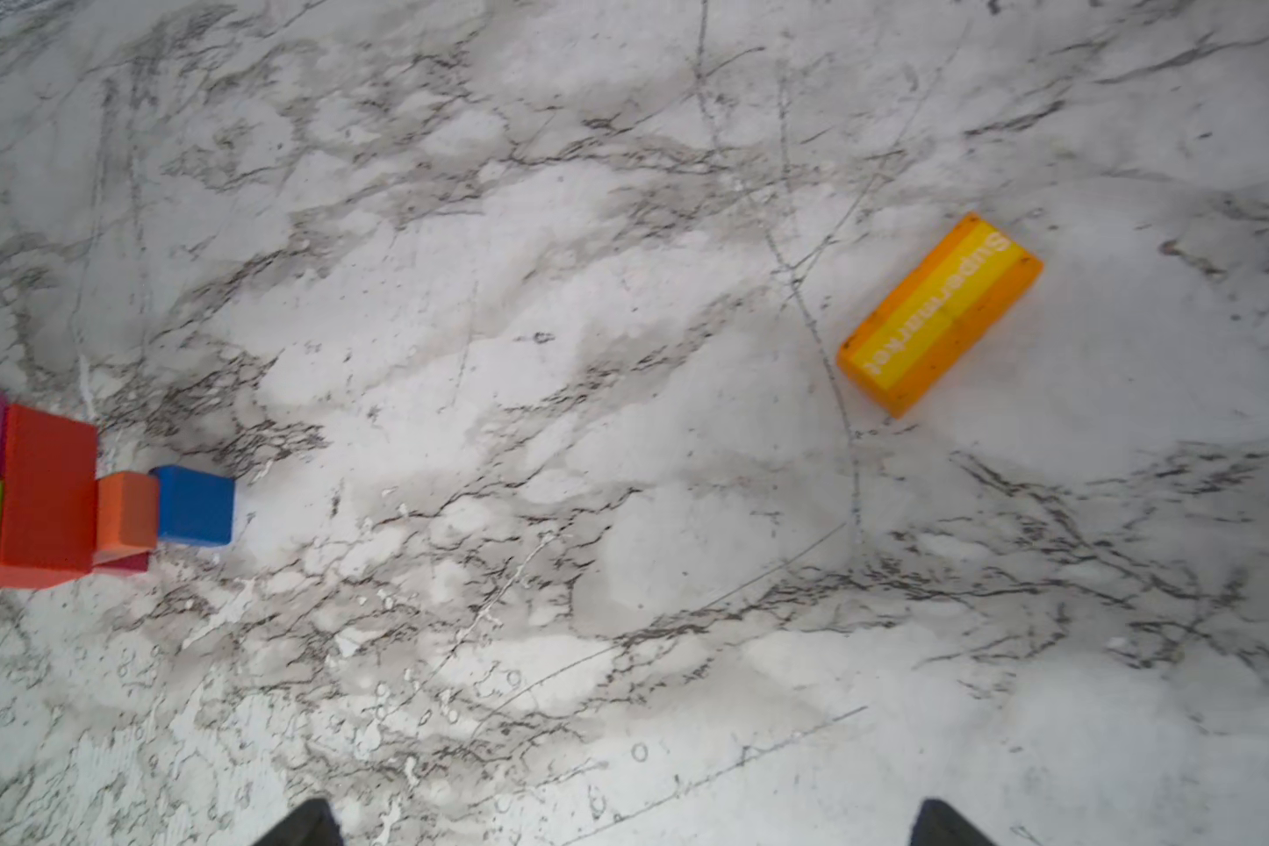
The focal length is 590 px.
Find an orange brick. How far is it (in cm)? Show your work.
Pixel: (939, 313)
Opposite edges: (903, 280), (971, 346)
Apparent size = sqrt((971 - 903)^2 + (346 - 280)^2) = 95 px
True size ≈ 2.9 cm
Distance = focal length * true size / apparent size = 590 * 2.9 / 95 = 18.0 cm
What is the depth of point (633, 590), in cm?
21.2
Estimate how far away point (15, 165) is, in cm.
39.4
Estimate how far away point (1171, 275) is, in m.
0.179
